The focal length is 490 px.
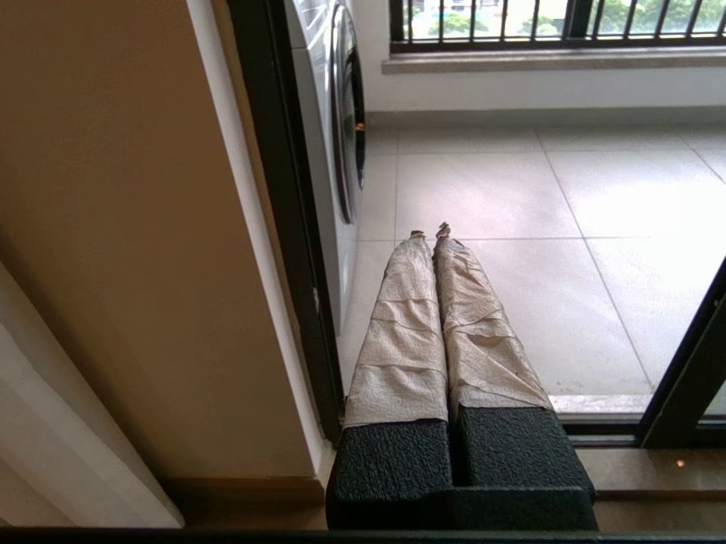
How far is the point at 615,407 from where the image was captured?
105.0 cm

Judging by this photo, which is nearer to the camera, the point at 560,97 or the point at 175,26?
the point at 175,26

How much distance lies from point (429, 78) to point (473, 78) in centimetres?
16.9

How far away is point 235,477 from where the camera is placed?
78.6cm

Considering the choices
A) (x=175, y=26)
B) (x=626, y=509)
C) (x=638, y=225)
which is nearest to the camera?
(x=175, y=26)

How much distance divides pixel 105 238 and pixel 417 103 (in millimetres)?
1694

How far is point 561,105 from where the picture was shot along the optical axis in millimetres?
1965

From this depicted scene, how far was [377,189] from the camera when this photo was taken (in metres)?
1.730

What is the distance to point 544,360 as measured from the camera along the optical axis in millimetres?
1170

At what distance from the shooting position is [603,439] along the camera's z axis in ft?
3.256

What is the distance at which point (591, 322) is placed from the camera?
124.8 cm

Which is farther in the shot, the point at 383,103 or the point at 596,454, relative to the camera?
the point at 383,103

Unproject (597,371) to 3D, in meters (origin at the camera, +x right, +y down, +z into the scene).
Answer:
(0.561, 0.237, 1.138)

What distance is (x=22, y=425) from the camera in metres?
0.429

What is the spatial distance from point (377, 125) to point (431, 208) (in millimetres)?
571

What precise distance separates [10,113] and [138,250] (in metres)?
0.146

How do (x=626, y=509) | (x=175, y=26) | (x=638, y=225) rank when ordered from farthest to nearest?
1. (x=638, y=225)
2. (x=626, y=509)
3. (x=175, y=26)

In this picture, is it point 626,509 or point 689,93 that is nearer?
point 626,509

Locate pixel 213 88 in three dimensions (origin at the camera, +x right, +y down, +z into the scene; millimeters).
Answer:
(-118, -146, 397)

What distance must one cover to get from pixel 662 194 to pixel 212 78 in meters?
1.651

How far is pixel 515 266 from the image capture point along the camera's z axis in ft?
4.618

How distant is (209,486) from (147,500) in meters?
0.190

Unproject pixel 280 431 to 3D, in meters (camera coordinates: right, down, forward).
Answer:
(-0.120, 0.232, 0.717)
